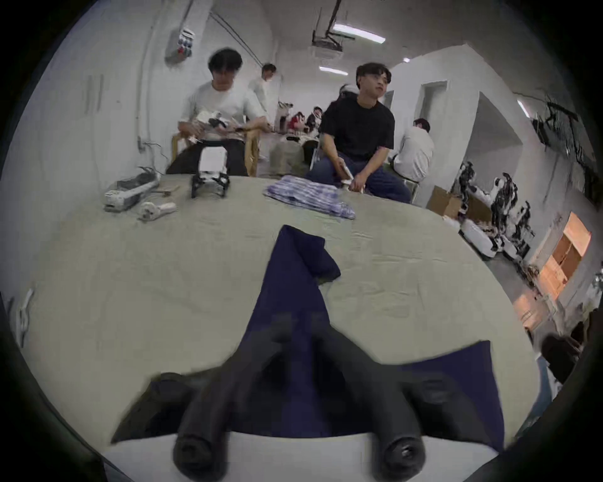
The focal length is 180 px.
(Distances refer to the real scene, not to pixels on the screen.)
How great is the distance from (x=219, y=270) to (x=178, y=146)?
41.82 inches

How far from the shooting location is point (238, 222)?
0.480 m

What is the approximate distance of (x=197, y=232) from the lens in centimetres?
41.3

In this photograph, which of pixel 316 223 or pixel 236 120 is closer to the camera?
pixel 316 223

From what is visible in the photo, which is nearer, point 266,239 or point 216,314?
point 216,314

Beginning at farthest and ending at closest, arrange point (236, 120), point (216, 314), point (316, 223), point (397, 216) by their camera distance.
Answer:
point (236, 120)
point (397, 216)
point (316, 223)
point (216, 314)

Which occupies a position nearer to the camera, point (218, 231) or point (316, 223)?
point (218, 231)

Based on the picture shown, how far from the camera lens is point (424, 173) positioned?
5.251 ft

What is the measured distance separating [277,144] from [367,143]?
1439mm

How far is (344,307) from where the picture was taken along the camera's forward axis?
0.315m

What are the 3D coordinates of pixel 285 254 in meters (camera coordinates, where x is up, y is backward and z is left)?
(-0.028, -0.396, 0.035)

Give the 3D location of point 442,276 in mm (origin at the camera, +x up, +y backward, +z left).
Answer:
(-106, -427, -429)

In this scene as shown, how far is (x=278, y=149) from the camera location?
2.081 metres

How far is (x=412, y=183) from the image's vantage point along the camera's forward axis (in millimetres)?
1717

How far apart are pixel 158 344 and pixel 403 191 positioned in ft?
4.068

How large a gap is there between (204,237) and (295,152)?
2.046 meters

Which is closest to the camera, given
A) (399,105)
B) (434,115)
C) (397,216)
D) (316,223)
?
(316,223)

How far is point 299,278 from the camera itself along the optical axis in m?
0.349

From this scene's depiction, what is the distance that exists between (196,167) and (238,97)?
0.528m

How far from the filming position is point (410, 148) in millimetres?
1529

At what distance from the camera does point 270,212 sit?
1.794 ft

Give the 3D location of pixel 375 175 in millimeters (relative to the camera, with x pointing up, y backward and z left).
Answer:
(418, -1025, -467)

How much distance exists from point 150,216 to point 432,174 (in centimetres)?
317.7
